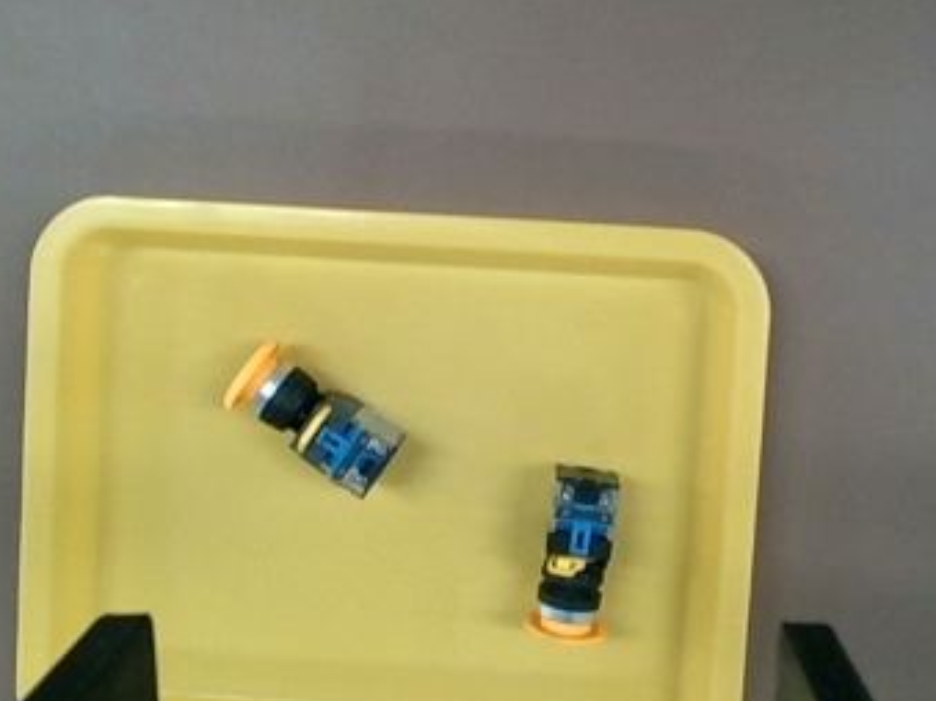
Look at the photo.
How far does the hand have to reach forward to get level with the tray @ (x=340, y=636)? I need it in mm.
Ignoring sideways offset, the tray @ (x=340, y=636) is ahead of the fingertips along the gripper's axis by 331 millimeters.
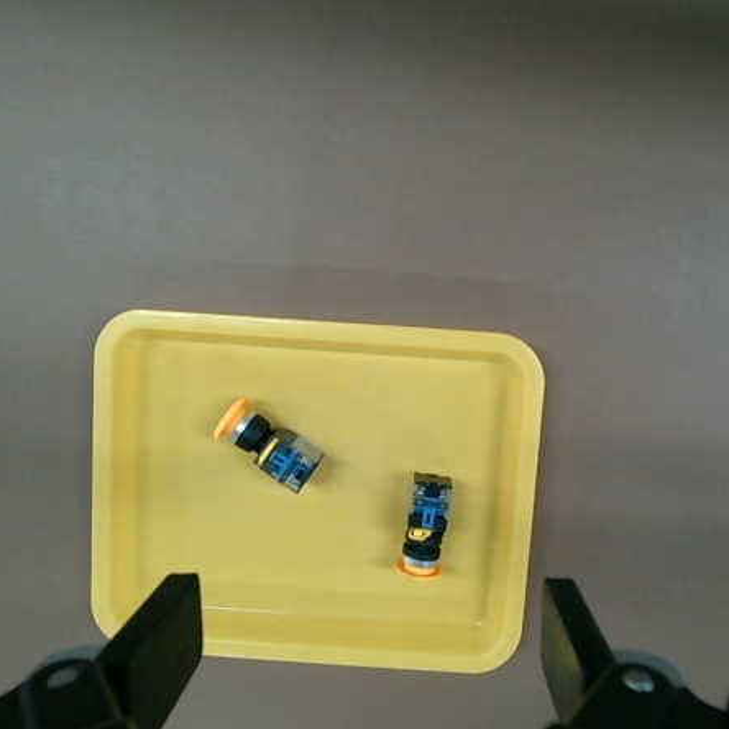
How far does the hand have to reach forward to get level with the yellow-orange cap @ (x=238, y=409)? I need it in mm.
Ignoring sideways offset, the yellow-orange cap @ (x=238, y=409) is ahead of the fingertips along the gripper's axis by 324 millimeters.
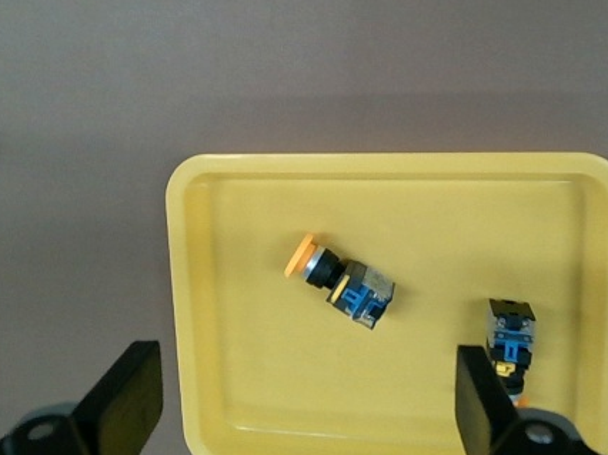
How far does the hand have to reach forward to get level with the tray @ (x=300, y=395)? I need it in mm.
Ignoring sideways offset, the tray @ (x=300, y=395) is ahead of the fingertips along the gripper's axis by 272 millimeters.
